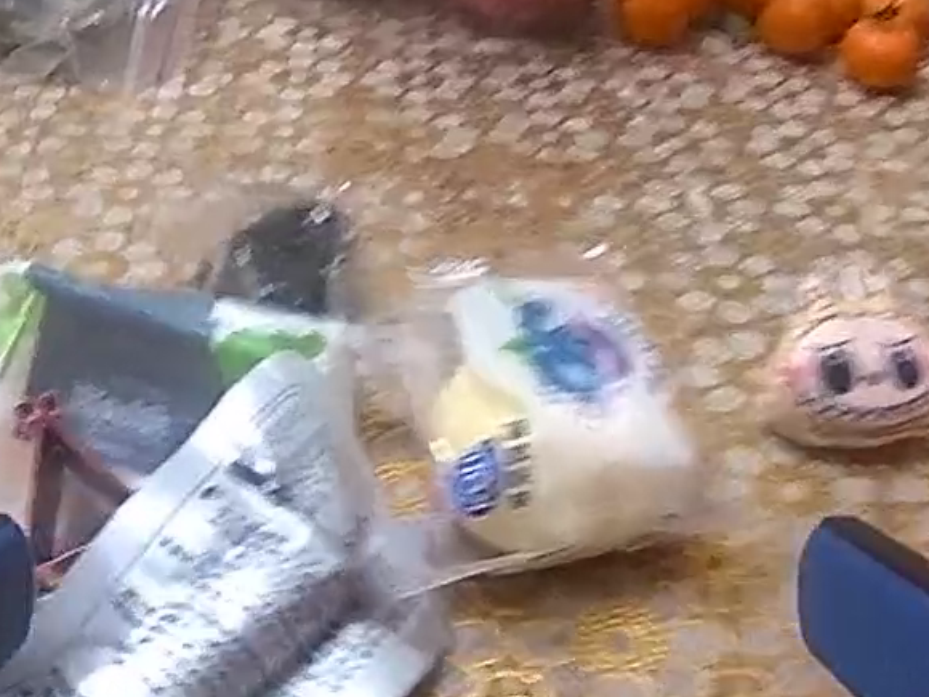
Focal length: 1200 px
Input: Before I do anything, I need to know how wide the wrapped bun is. Measure in centimeters.
Output: 5.6
Input: For this image, determine the depth of the sachet. Measure in centimeters.
Output: 20.6
Input: How far away from the viewer does the small pink face toy sit? Measure in centimeters.
Output: 28.9
